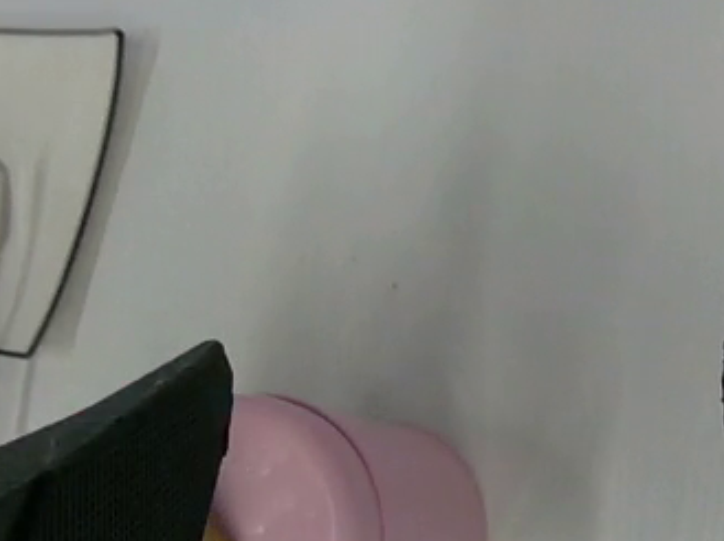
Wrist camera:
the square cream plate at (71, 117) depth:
23in
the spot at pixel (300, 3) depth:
22in
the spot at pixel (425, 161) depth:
19in
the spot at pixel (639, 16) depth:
18in
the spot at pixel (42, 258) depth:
22in
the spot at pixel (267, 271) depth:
20in
